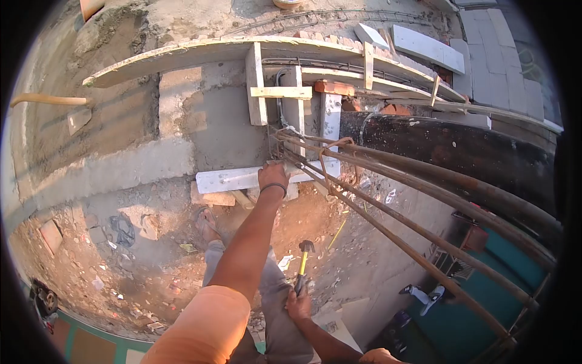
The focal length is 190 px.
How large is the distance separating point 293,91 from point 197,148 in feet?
1.350

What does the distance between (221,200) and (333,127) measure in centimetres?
59.2

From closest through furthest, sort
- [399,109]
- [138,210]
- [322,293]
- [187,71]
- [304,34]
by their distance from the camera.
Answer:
[187,71] → [304,34] → [138,210] → [399,109] → [322,293]

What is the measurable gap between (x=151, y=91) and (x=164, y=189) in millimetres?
468

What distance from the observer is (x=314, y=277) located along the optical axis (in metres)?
1.295

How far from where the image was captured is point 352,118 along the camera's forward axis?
677 millimetres

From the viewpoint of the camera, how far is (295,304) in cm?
45.9

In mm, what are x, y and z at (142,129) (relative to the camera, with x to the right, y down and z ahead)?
(-655, -224, 649)

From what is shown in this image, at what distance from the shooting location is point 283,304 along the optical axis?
498mm

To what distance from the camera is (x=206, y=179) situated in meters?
0.653

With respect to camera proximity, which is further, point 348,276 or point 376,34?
point 348,276

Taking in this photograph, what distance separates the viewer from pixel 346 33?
79.8 cm

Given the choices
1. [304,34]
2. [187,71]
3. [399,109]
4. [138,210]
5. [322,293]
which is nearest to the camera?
[187,71]

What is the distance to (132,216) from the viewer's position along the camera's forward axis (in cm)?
75.1

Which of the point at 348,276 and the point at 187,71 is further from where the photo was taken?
the point at 348,276

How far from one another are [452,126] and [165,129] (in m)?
0.908

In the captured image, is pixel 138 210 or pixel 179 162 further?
pixel 138 210

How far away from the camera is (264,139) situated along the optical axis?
700mm

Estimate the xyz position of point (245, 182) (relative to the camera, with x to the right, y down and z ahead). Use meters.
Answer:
(-0.147, 0.014, 0.696)

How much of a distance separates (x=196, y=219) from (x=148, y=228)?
281 millimetres

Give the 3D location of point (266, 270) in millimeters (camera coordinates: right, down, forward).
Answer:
(-72, 362, 667)

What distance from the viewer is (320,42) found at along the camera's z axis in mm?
469

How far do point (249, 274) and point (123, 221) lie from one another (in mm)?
966
